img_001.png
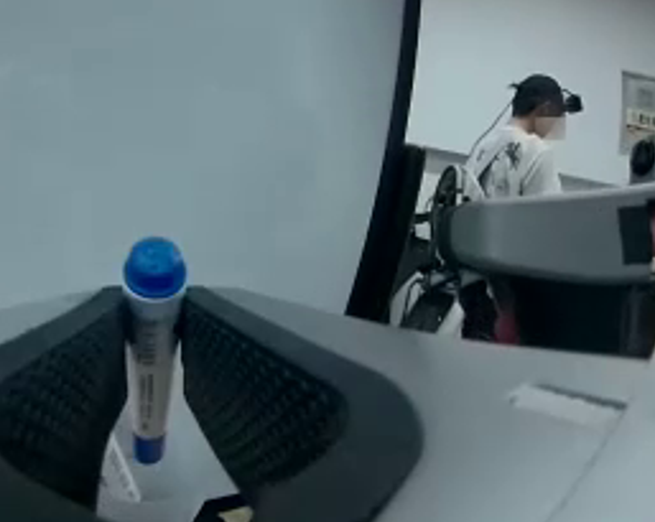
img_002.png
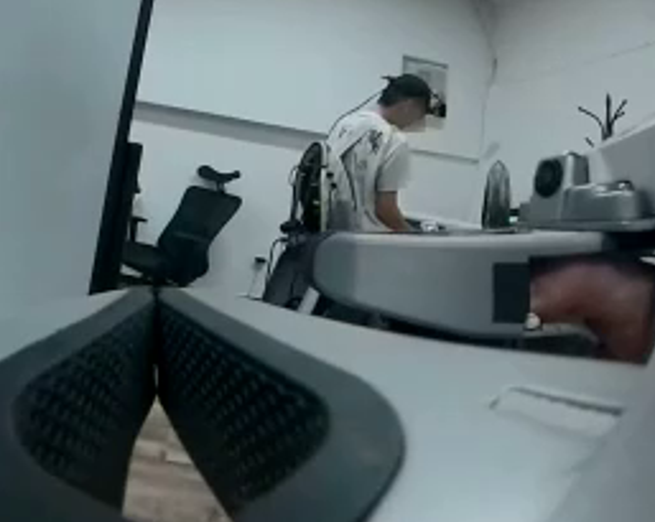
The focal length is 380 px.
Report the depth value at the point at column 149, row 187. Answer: 283.3 cm
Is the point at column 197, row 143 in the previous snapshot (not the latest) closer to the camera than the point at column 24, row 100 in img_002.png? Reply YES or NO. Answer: YES
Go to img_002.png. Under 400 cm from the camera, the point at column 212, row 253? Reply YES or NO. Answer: YES
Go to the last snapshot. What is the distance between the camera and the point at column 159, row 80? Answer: 259.8 cm
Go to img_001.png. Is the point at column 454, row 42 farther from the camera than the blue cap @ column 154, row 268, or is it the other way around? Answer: The point at column 454, row 42
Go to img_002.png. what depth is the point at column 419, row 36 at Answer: 314.7 cm
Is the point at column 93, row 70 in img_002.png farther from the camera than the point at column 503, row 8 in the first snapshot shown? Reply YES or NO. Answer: NO
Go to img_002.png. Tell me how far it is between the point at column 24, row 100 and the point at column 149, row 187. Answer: 281.7 cm
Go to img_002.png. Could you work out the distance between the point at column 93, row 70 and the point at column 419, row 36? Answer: 345.2 cm
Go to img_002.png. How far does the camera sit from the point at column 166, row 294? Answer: 10.8 cm
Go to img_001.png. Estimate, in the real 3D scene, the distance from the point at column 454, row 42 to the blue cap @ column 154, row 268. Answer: 313.4 cm
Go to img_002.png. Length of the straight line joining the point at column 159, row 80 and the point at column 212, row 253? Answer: 150.3 cm
